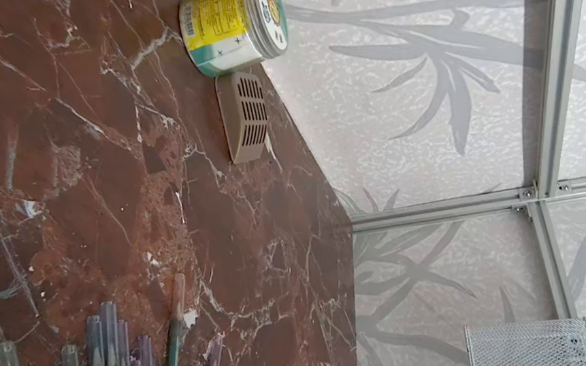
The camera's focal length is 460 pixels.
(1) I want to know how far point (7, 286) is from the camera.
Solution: 23.2 cm
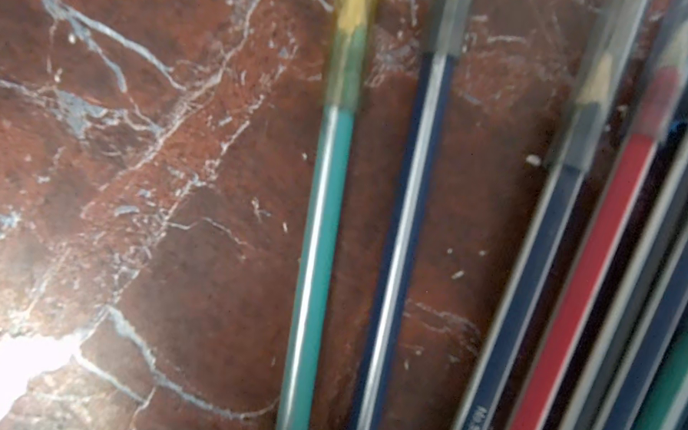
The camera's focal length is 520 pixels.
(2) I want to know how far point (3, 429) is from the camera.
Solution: 10.6 cm
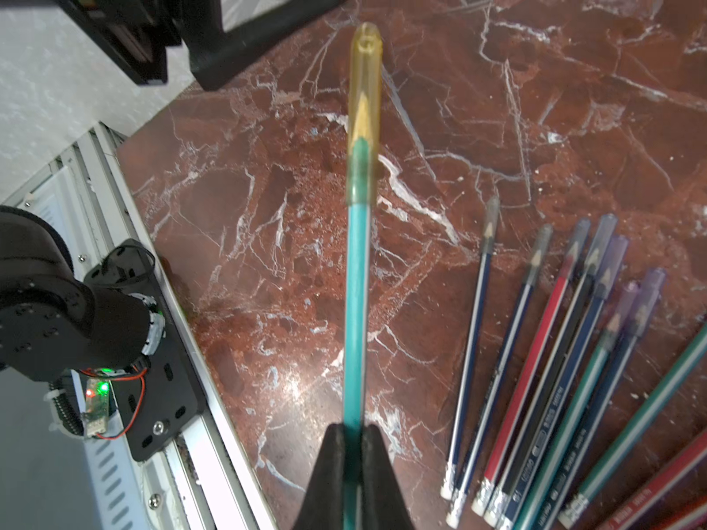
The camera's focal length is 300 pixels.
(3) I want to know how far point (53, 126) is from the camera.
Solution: 39.4 cm
